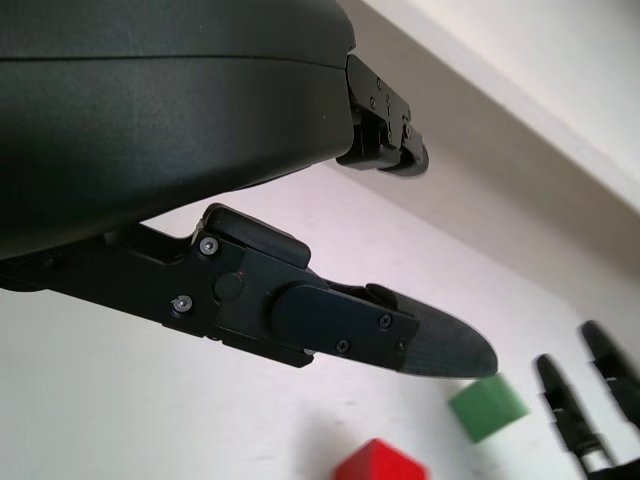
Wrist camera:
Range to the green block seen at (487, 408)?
34.4 cm

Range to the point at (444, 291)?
49.1 cm

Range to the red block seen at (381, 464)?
22.9 cm

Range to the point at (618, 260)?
64.2 cm

